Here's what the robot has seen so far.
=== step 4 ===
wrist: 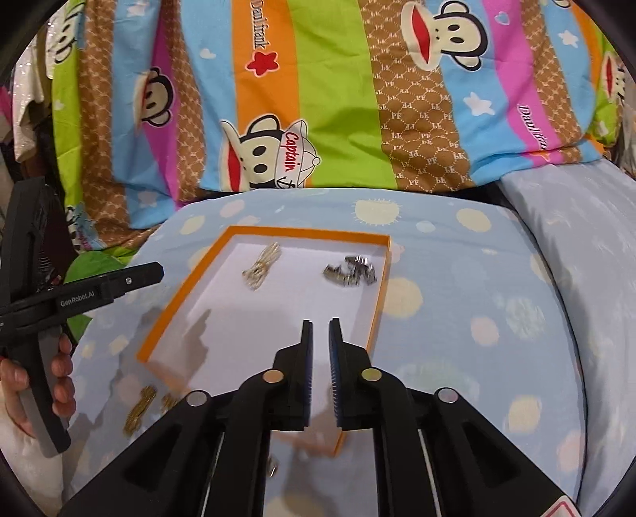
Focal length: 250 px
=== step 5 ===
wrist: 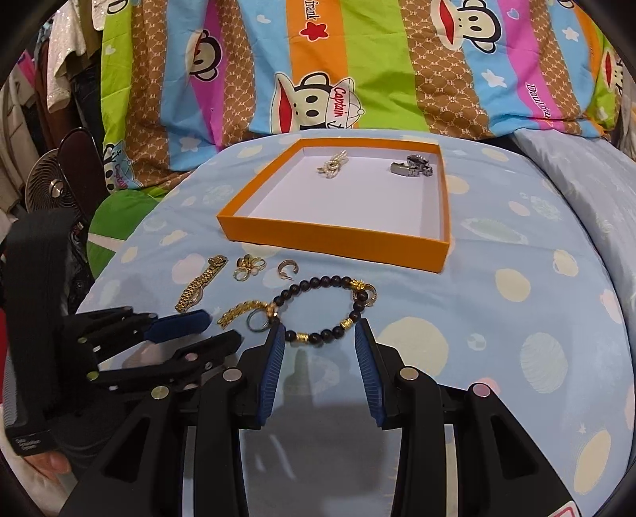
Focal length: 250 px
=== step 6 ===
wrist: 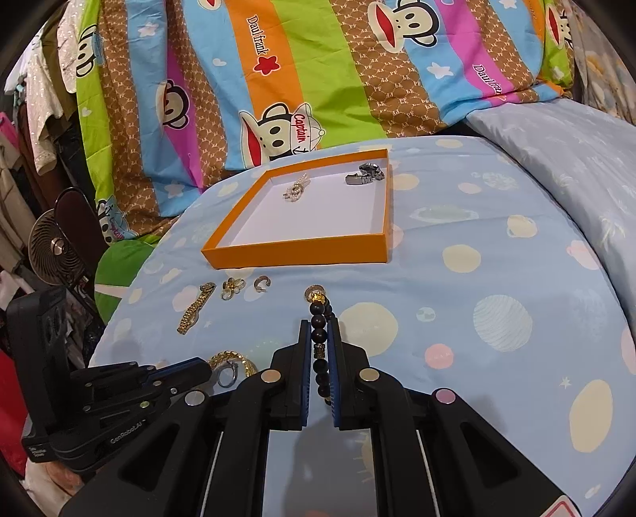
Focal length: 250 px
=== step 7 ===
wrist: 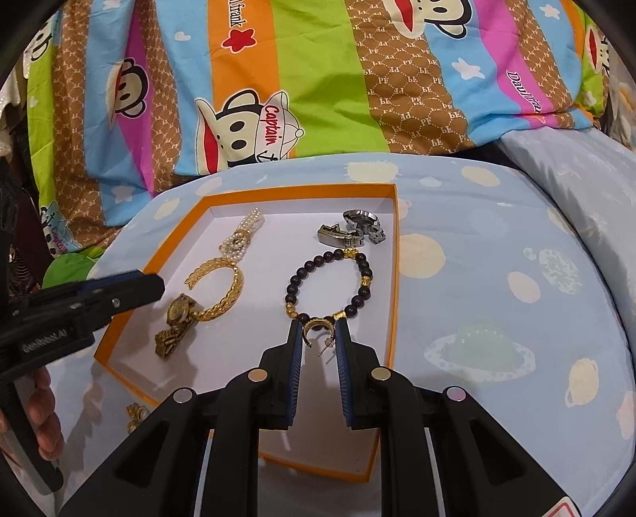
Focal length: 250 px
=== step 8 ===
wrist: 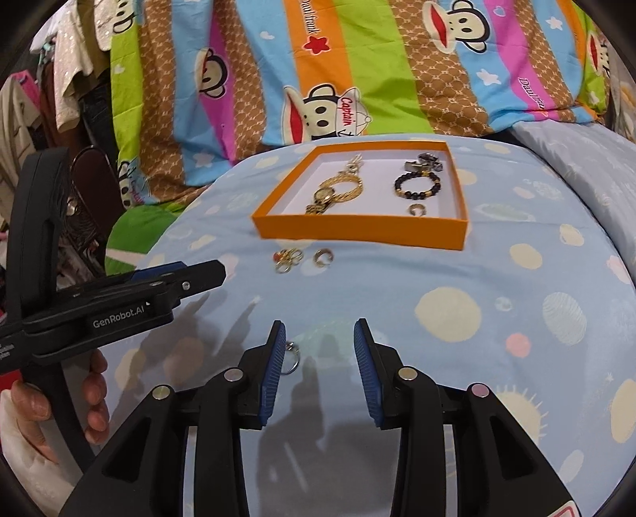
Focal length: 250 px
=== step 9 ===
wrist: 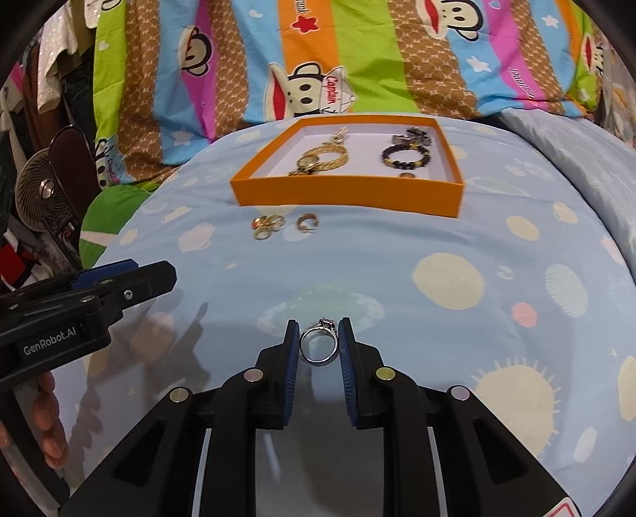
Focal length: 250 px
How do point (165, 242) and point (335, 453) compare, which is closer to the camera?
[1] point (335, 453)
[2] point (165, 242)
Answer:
[1] point (335, 453)
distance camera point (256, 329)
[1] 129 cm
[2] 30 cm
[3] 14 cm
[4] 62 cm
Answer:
[3] 14 cm
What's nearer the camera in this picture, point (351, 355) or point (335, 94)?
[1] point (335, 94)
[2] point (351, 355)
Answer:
[2] point (351, 355)
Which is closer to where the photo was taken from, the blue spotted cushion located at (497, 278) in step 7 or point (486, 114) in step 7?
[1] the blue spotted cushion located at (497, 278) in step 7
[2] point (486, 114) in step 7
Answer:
[1] the blue spotted cushion located at (497, 278) in step 7
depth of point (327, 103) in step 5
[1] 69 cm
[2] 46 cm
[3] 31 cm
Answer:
[2] 46 cm
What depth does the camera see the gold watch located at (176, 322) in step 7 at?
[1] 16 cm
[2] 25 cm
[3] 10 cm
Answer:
[1] 16 cm
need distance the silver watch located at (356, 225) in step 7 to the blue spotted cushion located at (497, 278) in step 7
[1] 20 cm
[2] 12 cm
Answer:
[2] 12 cm
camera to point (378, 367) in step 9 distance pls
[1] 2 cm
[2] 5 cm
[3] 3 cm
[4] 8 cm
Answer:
[4] 8 cm
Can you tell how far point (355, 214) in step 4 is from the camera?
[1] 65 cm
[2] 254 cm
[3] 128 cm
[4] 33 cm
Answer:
[4] 33 cm
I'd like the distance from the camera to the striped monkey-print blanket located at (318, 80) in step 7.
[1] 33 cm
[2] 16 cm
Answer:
[1] 33 cm
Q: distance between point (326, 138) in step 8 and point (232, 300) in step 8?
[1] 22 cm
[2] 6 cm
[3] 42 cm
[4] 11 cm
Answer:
[3] 42 cm
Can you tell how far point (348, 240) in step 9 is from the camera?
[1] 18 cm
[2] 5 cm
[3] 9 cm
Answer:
[1] 18 cm
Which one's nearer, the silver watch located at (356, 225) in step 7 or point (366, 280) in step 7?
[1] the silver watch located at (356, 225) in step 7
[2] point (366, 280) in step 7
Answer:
[2] point (366, 280) in step 7
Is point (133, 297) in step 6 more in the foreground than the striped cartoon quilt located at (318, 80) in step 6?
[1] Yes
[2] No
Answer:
[1] Yes
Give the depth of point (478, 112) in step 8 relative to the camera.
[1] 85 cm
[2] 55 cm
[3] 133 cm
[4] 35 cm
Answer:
[4] 35 cm
